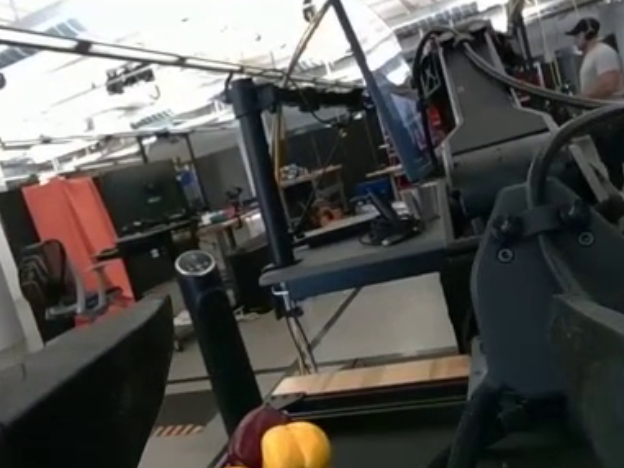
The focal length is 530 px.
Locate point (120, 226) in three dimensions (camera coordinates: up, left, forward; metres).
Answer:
(0.067, 1.706, 4.730)

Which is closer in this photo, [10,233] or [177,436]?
[177,436]

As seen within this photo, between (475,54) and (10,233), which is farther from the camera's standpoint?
(10,233)

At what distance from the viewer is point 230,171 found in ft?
18.093

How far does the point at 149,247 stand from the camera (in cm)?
457.4

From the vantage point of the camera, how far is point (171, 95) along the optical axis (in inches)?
211.13

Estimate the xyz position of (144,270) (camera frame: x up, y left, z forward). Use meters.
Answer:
(-0.330, 1.499, 4.777)

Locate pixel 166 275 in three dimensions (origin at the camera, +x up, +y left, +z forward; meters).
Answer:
(-0.380, 1.328, 4.855)

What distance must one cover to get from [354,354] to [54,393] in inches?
126.07

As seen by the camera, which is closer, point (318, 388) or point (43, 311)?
point (318, 388)

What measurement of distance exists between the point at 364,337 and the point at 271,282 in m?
2.413

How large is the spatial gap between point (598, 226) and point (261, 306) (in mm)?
4607

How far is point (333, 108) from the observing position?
4.228ft

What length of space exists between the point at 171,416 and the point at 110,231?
2253mm

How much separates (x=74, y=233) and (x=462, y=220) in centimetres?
510.6

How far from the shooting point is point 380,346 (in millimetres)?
3172

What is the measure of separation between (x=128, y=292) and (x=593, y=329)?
5.007m

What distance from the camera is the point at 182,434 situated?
9.168ft

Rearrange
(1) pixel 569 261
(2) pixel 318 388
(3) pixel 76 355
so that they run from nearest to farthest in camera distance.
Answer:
(3) pixel 76 355
(1) pixel 569 261
(2) pixel 318 388

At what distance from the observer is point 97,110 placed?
5333 millimetres

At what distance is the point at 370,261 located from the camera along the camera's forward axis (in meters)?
0.998

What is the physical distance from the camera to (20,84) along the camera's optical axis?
206.04 inches

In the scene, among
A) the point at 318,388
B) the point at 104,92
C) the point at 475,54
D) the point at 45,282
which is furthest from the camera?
the point at 104,92
